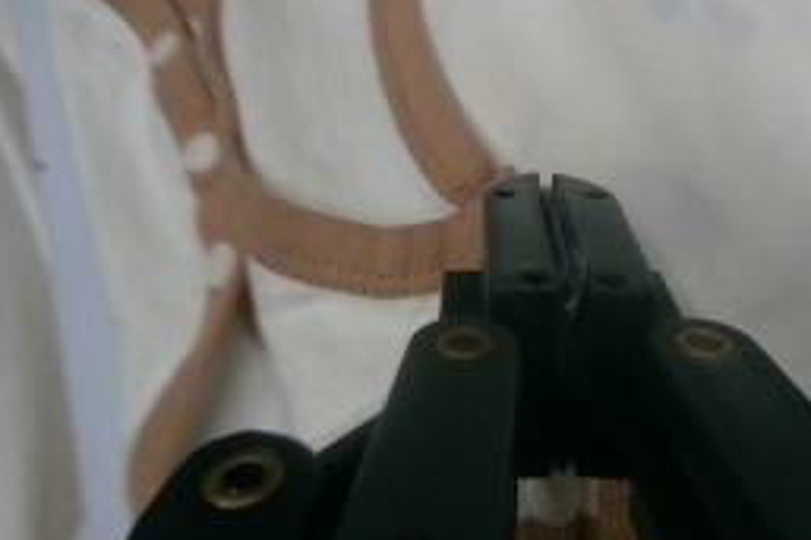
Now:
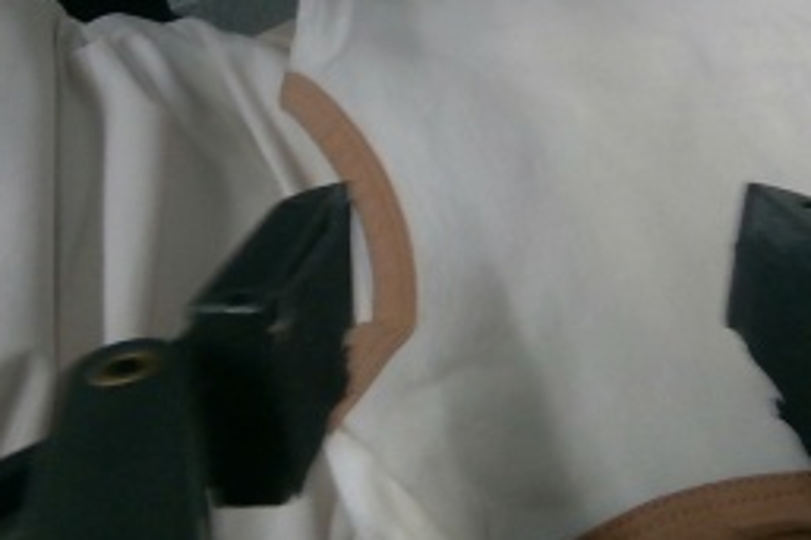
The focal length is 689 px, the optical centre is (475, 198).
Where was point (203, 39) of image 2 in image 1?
out of view
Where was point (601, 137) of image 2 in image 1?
[338, 74]
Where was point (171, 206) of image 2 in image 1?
out of view
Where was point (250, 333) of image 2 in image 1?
on the gripper
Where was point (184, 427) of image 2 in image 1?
on the gripper
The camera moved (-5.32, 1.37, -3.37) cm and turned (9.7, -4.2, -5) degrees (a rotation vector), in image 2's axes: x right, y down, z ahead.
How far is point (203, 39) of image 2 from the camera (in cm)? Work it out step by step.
In image 1: out of view, so can't triangulate
Depth by eye ~ 28.8 cm
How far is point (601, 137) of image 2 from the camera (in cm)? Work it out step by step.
In image 1: (338, 74)
Lens distortion: small
Without the rotation = (338, 74) rotated by (-9.7, 4.2, 5) degrees = (398, 184)
Shift in x = 398 - 601 = -203 px
Pixels from centre = 398 - 475 = -77 px
Depth = (focal length * move right - pixels from centre * move ahead) / shift = (689 * (-5.32) - (-77) * (-3.37)) / (-203) = (-3665.48 - 259.49) / (-203) = -3924.97 / (-203) = 19.3 cm
